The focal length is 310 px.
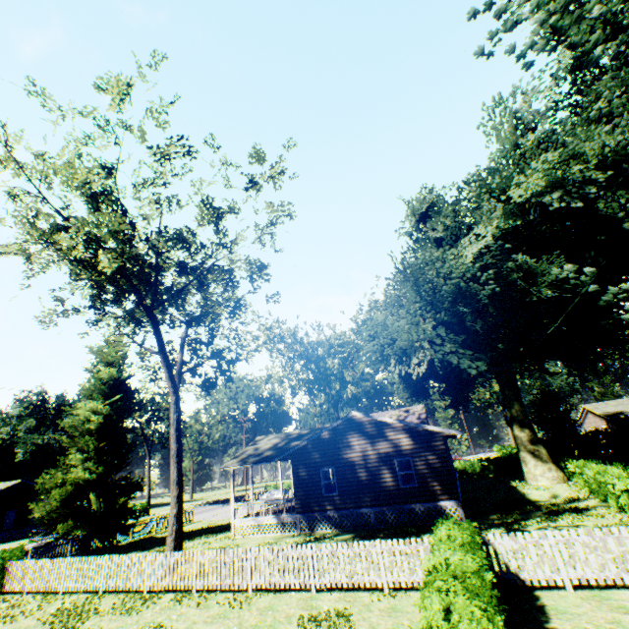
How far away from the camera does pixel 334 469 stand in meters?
20.7

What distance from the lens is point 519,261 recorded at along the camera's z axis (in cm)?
1864

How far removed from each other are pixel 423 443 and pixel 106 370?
25.0m

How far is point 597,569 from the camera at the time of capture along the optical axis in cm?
841

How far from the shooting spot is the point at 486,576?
5.89m

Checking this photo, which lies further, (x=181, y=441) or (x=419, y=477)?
(x=419, y=477)

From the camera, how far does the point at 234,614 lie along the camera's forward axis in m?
9.88

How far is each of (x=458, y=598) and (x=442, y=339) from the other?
2365 cm

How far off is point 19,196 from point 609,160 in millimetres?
35641

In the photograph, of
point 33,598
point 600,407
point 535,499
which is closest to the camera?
point 33,598

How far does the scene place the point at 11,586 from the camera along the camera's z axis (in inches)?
612

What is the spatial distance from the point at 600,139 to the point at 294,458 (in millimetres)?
31265

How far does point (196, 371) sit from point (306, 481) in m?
10.3

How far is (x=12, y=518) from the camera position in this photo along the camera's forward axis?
4384 cm

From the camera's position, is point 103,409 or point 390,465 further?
point 103,409

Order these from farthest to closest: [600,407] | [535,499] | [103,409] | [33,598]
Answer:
[600,407]
[103,409]
[535,499]
[33,598]

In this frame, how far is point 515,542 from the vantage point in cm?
921

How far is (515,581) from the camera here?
30.5ft

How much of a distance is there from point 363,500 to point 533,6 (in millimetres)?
22244

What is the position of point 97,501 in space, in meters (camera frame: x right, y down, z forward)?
(-15.21, 13.14, 22.08)

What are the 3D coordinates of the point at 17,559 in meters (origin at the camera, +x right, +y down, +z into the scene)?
(-15.58, 12.85, 16.48)

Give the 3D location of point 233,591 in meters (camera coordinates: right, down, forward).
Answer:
(-3.06, 10.44, 11.87)

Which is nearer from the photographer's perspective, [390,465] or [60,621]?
[60,621]
